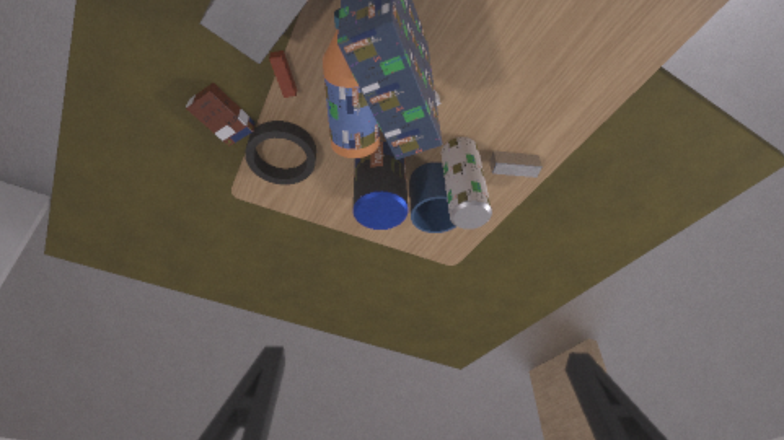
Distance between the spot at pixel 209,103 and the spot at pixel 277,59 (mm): 111
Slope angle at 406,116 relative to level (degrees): 0
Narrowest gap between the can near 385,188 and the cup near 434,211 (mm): 17
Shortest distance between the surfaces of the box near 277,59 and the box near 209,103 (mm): 66
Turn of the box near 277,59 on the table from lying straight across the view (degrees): 81
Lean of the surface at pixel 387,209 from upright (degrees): 90
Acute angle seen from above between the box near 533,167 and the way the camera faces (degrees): 80
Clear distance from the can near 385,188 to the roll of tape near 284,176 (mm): 56
